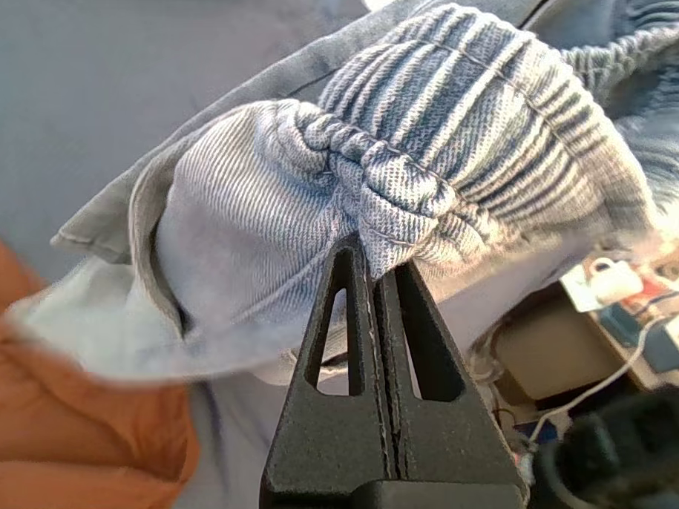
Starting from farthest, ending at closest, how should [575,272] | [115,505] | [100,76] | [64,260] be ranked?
[575,272] → [100,76] → [64,260] → [115,505]

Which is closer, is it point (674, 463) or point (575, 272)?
point (674, 463)

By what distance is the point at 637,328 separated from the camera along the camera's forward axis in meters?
1.277

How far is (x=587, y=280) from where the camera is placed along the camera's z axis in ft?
4.278

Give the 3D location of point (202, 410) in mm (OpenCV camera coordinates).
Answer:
(-167, 189, 580)

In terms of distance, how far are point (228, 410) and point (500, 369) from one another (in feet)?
4.054

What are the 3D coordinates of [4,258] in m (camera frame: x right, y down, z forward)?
(-0.369, 0.004, 0.521)

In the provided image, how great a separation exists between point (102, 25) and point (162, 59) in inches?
4.48

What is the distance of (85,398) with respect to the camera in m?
0.498

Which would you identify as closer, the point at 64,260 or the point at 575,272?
the point at 64,260

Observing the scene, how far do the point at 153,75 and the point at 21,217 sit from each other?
383 mm

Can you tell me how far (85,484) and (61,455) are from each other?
4.4 centimetres

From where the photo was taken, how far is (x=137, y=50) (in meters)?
0.869

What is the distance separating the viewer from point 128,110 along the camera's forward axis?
78.2 centimetres

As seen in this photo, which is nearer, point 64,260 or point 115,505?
point 115,505

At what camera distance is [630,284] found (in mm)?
1283

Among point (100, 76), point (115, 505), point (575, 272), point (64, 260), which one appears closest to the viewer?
point (115, 505)

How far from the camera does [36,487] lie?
0.428m

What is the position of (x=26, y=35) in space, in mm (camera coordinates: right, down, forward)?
(-498, -347, 761)

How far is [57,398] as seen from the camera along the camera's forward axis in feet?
1.613

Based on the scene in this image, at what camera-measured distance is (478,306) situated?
943mm

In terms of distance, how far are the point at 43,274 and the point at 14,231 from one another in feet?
0.222

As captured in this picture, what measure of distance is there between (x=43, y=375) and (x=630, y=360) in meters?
1.315
